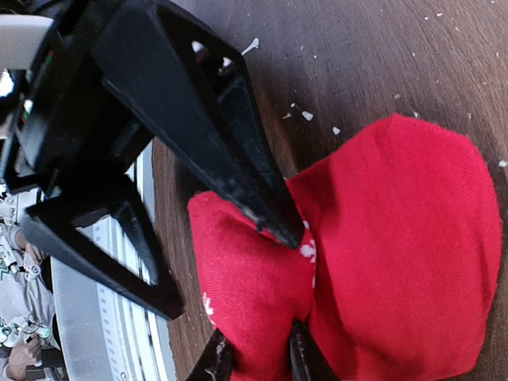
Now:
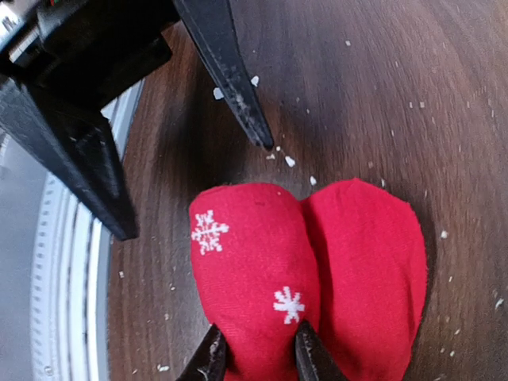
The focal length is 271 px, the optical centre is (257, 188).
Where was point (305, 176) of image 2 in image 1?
[326, 127]
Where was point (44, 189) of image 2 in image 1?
hidden
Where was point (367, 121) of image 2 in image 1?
[381, 49]
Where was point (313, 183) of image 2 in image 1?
[336, 133]
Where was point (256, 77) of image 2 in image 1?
[256, 39]
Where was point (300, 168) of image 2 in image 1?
[319, 120]
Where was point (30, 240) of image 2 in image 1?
hidden
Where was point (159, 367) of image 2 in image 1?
hidden
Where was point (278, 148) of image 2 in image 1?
[292, 105]
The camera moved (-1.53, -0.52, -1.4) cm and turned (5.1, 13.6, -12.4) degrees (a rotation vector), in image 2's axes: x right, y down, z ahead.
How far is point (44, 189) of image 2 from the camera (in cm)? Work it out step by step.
In image 1: hidden, so can't triangulate
Depth ≈ 22.9 cm
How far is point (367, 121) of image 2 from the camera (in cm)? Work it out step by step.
In image 1: (381, 49)
Lens distortion: too large to triangulate
Depth ≈ 11.3 cm
